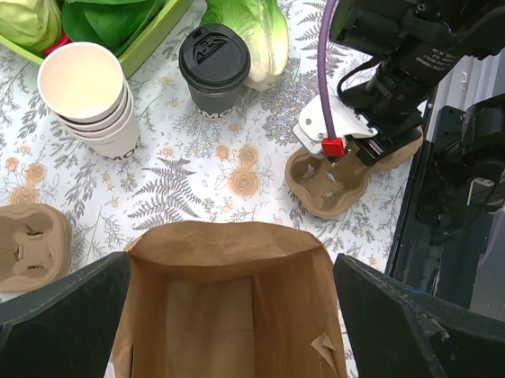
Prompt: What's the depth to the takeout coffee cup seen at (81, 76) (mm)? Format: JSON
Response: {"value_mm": 369}

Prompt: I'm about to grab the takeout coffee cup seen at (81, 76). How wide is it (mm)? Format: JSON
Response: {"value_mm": 91}

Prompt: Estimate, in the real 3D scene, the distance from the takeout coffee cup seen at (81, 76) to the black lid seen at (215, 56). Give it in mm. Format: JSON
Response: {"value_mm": 158}

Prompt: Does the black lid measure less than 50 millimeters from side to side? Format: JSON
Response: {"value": false}

